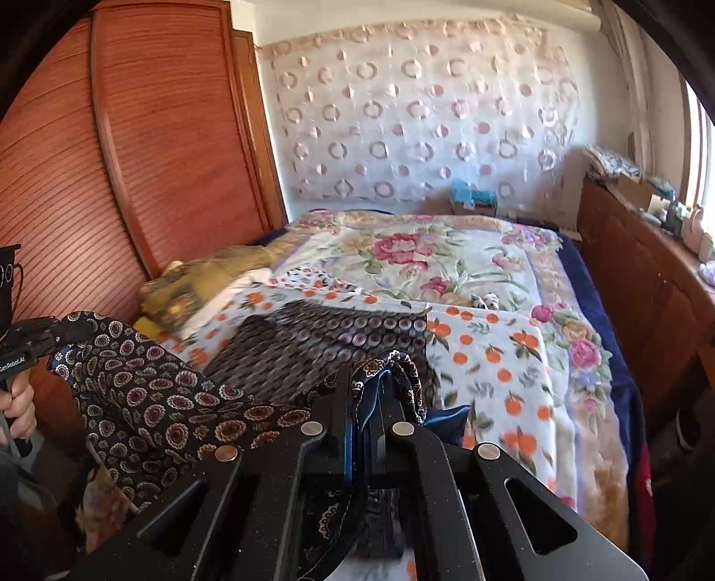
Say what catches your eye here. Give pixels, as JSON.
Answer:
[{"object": "reddish wooden wardrobe", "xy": [112, 179]}]

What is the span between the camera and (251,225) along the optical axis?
1.372 metres

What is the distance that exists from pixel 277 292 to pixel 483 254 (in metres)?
0.896

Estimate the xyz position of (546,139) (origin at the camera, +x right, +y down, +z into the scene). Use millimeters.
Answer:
(1329, -1160, 1367)

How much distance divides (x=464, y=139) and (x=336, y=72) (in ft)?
3.375

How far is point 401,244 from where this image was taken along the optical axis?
1202 mm

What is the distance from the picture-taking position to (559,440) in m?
0.471

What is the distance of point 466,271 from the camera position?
101.4cm

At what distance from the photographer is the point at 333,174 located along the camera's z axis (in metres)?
2.060

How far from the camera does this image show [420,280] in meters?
0.987

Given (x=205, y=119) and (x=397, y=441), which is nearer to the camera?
(x=397, y=441)

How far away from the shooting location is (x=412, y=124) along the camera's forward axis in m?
1.649

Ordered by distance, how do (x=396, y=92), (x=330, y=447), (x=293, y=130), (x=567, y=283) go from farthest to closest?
(x=293, y=130) > (x=396, y=92) > (x=567, y=283) > (x=330, y=447)

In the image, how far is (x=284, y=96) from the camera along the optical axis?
1.703 meters

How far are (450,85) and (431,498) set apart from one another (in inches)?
83.15

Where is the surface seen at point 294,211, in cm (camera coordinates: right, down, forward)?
(-53.1, -84.4, 238.3)

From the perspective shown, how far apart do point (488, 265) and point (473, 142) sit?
1.161m

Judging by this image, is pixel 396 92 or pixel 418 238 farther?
pixel 396 92
